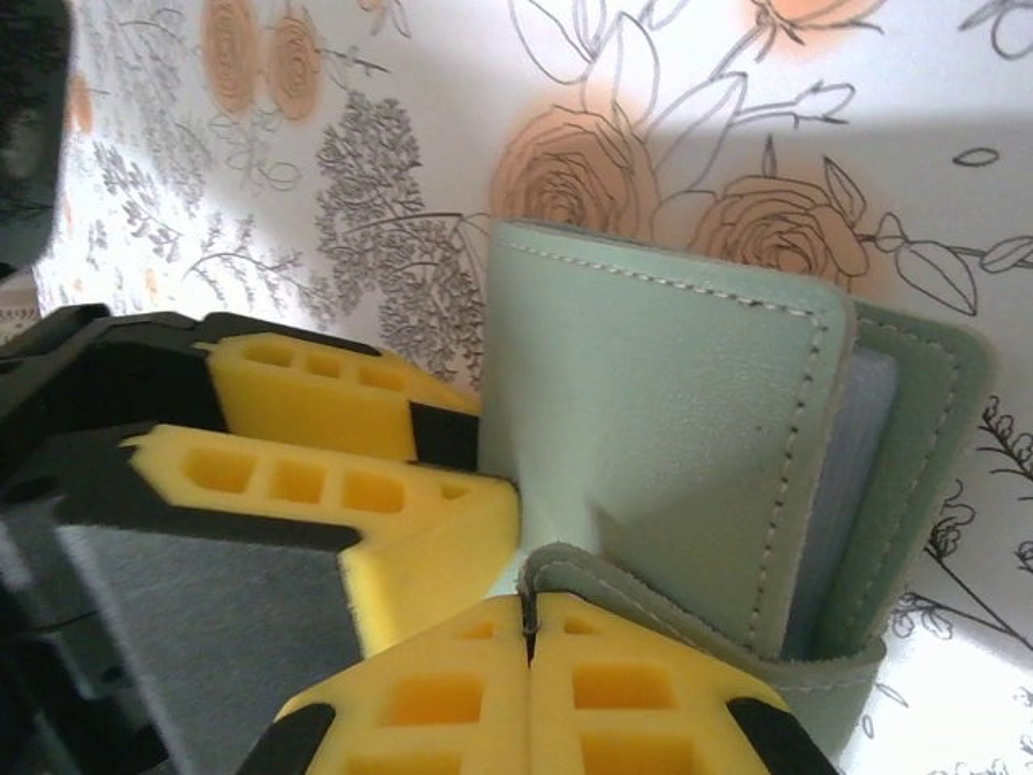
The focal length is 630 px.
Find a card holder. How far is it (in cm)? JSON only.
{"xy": [662, 388], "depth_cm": 8.1}
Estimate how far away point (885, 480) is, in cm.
7.6
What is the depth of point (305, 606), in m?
0.088
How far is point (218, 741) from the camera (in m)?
0.095
